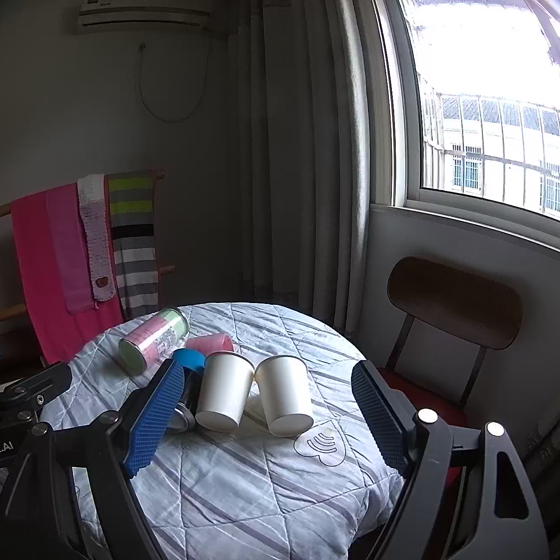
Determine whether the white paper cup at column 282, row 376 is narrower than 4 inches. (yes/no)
yes
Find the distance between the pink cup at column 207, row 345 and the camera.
Somewhere near 15.3 inches.
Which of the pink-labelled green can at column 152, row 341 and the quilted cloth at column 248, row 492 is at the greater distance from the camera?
The pink-labelled green can is further away.
